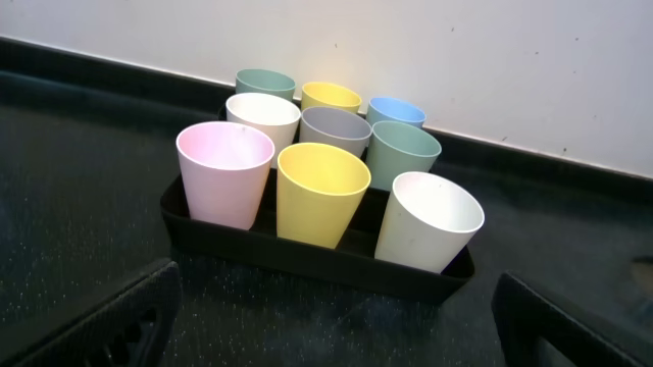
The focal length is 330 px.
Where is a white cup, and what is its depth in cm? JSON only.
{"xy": [420, 219], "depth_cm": 23.7}
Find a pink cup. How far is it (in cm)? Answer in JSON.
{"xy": [225, 151], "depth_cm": 29.4}
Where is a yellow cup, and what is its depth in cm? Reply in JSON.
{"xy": [322, 177], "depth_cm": 30.4}
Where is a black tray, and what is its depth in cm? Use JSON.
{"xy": [348, 266], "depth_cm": 27.2}
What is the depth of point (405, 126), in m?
0.380
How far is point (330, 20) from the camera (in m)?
0.426
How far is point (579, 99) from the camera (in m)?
0.469
